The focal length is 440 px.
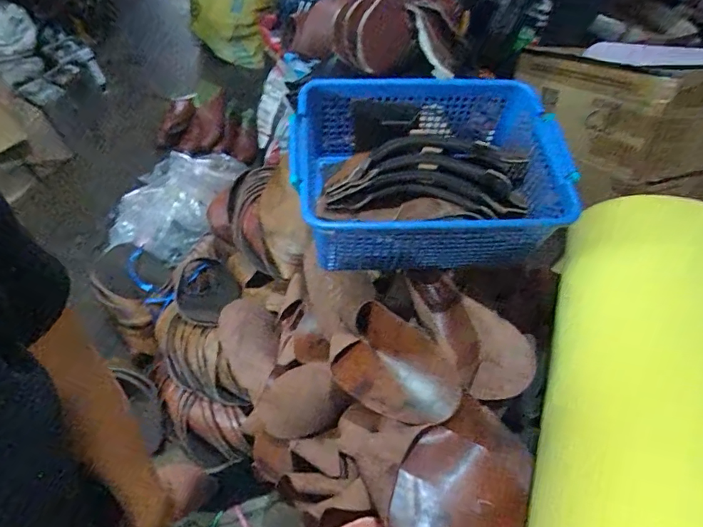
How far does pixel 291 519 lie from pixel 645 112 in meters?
1.262

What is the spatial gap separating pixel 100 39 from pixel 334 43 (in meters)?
1.540

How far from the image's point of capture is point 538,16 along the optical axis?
1180mm

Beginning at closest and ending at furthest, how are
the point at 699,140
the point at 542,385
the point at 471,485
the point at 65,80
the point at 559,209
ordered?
the point at 471,485 < the point at 559,209 < the point at 542,385 < the point at 699,140 < the point at 65,80

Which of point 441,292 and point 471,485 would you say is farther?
point 441,292

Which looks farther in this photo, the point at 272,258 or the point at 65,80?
the point at 65,80

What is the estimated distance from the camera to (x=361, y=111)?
31.00 inches

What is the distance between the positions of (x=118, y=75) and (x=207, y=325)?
1.462 meters

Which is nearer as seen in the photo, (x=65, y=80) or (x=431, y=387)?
(x=431, y=387)

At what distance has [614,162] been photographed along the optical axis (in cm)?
99.0

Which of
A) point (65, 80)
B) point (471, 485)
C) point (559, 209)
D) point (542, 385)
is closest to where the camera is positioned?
point (471, 485)

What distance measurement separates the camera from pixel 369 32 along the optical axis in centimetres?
114.1

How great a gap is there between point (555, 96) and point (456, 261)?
2.203ft

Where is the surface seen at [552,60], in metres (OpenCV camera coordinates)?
(0.491, -0.495, 1.072)

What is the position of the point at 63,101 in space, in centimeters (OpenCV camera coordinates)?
(-120.4, -67.9, 184.0)

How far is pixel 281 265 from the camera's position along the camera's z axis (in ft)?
3.310

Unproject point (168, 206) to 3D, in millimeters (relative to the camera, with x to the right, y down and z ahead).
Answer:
(-561, -176, 1348)

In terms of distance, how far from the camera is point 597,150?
1025 millimetres

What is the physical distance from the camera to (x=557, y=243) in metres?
0.876

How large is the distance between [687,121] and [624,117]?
0.415 feet

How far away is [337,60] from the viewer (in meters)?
1.039

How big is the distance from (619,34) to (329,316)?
154.0 cm

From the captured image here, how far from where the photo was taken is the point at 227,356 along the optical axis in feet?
3.318
